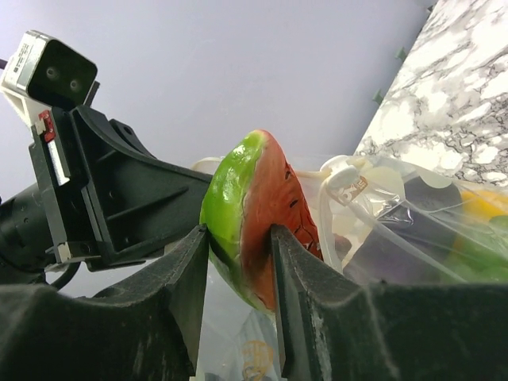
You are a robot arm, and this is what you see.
Give the horizontal offset in the image from the fingertips to the watermelon slice. I need it in cm. -> right 0.5 cm
